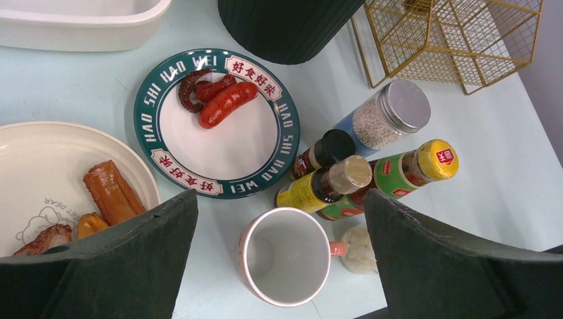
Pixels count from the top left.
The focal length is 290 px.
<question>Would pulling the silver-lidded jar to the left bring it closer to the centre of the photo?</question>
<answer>Yes</answer>
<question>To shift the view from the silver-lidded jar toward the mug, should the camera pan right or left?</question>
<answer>Left</answer>
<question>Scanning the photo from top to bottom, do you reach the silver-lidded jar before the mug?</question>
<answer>Yes</answer>
